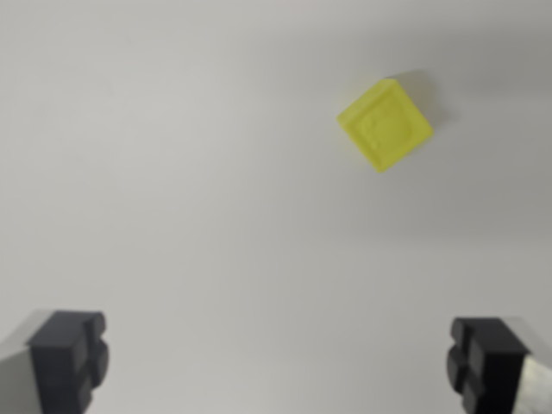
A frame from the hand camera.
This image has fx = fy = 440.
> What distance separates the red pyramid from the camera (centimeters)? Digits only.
Not visible
> For the log: distance between the spot at (427, 84) and the spot at (380, 323) (centimeters)? Digits only.
24.9
> Give a pixel on a small translucent yellow cube, and its distance along the optical axis in centimeters.
(385, 126), 35.8 centimeters
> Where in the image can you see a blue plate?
Blue plate not visible
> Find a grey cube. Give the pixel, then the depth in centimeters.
Not found
